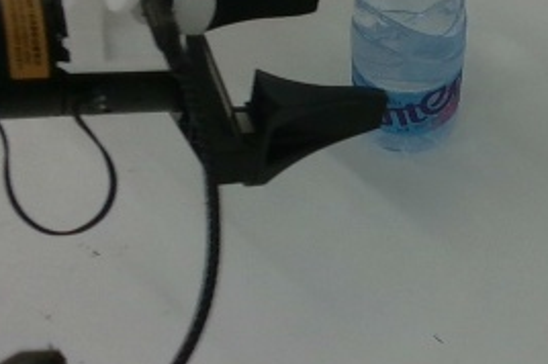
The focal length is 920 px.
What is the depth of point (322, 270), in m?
0.526
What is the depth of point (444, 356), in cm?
50.0
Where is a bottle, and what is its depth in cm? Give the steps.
Location: (412, 19)
Edges: (352, 16), (465, 16)
Size in the image = 465 - 352 = 113 px
True size ≈ 6.1 cm
Depth = focal length · true size / size in the image = 920 · 6.1 / 113 = 49.7 cm
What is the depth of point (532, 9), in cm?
64.6
